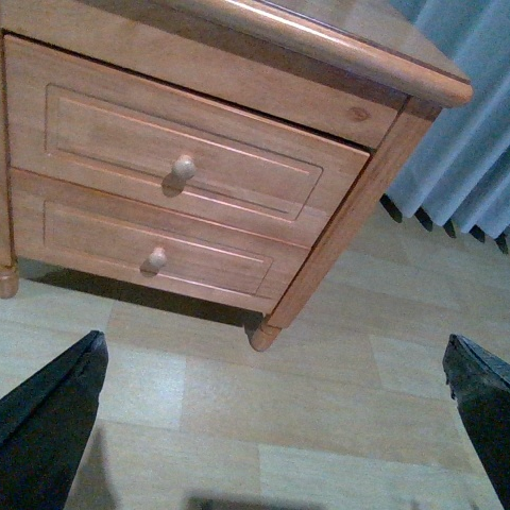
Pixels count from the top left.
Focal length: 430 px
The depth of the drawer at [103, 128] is 17 inches.
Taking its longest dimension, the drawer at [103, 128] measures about 14 inches.
